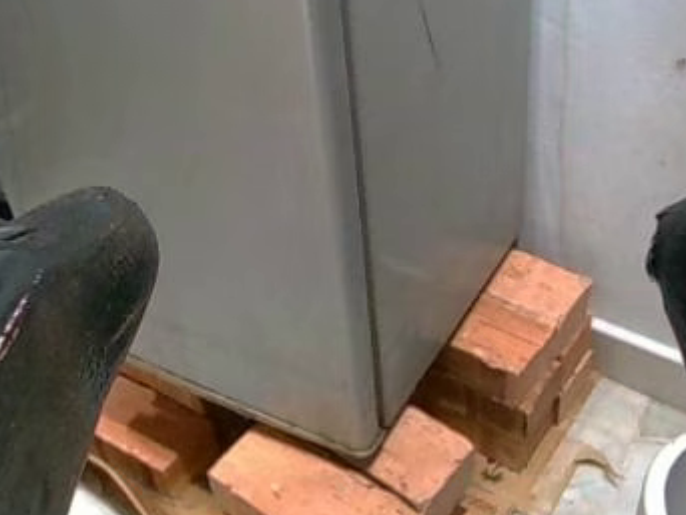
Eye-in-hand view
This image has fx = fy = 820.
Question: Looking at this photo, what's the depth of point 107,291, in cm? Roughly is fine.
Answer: 9 cm

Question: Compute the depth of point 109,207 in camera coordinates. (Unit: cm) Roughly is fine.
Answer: 9 cm

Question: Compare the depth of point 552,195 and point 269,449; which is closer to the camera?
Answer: Point 269,449

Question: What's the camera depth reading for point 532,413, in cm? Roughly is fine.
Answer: 98 cm

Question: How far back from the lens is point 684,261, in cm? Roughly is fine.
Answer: 10 cm

